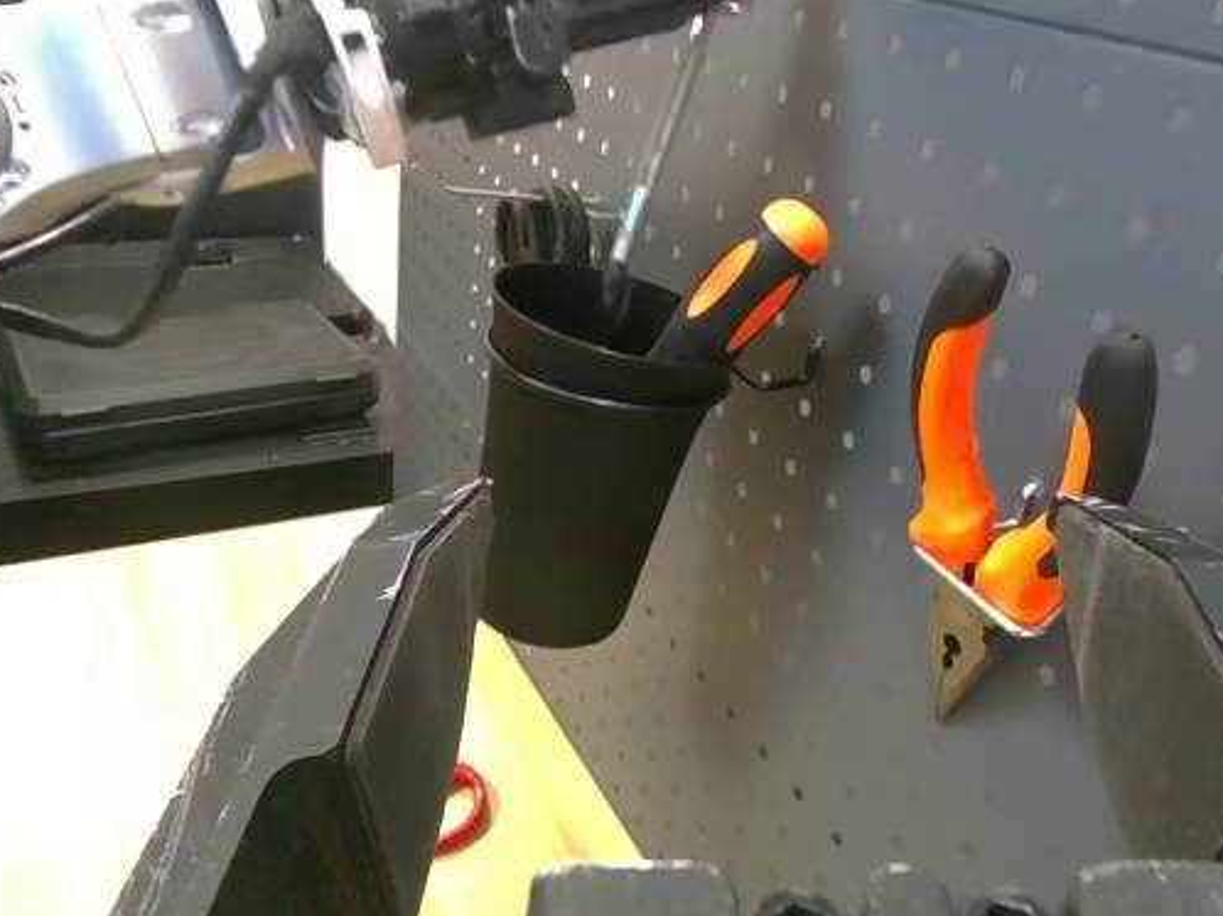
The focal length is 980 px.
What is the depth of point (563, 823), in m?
0.52
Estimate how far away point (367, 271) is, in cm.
133.4
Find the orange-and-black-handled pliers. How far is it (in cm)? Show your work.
Pixel: (762, 271)
Opposite edges: (683, 361), (814, 212)
Size in pixels = √((814 - 683)² + (361 - 212)²) = 198 px
Physical size ≈ 5.9 cm
Depth = focal length · physical size / size in pixels = 980 · 5.9 / 198 = 29.2 cm
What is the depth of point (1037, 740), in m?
0.28
